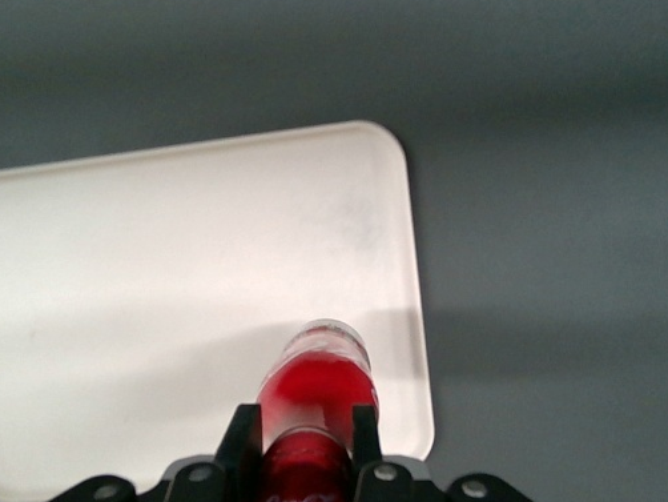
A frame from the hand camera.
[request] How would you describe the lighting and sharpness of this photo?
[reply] Dim and slightly soft
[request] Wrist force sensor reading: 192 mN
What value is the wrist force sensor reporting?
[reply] 192 mN
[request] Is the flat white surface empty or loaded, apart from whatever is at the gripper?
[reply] The white surface is otherwise empty.
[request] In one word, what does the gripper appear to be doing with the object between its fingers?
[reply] Grasping
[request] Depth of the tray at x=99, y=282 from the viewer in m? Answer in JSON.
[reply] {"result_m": 0.395}
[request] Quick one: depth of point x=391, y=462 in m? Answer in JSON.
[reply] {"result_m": 0.114}
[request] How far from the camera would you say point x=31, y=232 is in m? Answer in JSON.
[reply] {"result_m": 0.394}
